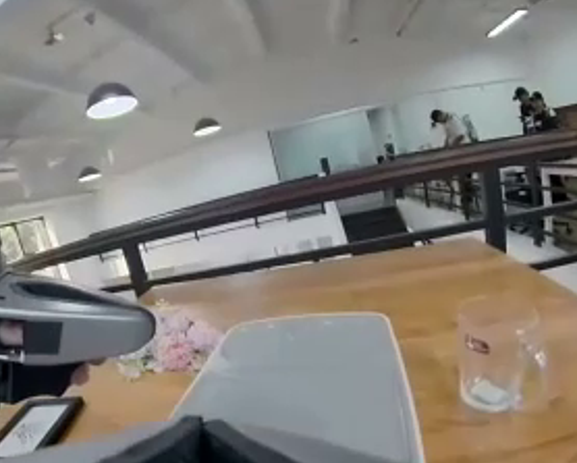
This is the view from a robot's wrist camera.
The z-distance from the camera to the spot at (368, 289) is 68.4cm.
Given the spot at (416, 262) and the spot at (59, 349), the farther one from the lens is the spot at (416, 262).
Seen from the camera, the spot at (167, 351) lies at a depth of 45.3cm.
